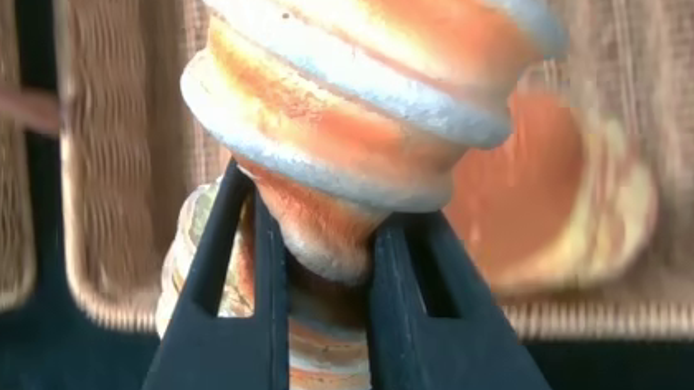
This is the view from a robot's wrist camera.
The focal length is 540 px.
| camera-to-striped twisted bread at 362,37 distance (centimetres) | 8.0 |
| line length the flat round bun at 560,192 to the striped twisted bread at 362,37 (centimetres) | 13.5 |
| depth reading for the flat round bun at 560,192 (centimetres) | 19.4 |
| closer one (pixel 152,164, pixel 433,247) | pixel 433,247 |
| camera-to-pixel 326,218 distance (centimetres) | 9.1 |
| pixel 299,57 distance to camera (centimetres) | 8.0 |
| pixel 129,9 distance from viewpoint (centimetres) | 27.0 |
